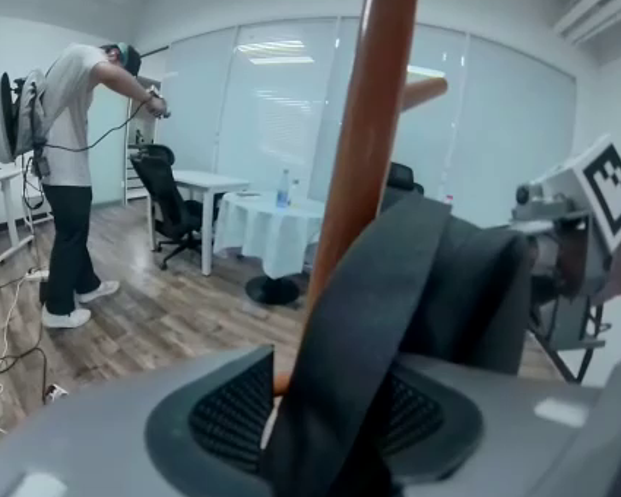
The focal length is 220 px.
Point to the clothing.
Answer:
[355,354]

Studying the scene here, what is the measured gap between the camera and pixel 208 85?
195.9 cm

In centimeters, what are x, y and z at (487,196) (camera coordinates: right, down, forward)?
(149.6, -42.8, 153.9)

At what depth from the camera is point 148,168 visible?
4.388 feet

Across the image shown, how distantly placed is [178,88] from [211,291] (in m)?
2.471

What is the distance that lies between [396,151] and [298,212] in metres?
1.058

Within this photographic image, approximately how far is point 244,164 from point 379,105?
224.6cm

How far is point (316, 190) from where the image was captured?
6.427ft

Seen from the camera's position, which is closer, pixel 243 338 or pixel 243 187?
pixel 243 338

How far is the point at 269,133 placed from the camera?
1923 millimetres

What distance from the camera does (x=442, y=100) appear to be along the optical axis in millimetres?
1422

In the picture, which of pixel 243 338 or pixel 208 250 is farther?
pixel 208 250

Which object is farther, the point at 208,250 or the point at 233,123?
the point at 233,123

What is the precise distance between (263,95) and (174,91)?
135.8 centimetres

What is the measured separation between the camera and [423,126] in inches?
60.66

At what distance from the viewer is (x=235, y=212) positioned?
4.001 ft

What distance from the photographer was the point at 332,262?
13.4 centimetres

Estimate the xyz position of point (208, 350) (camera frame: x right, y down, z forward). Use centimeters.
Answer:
(-57.4, 57.6, 112.6)
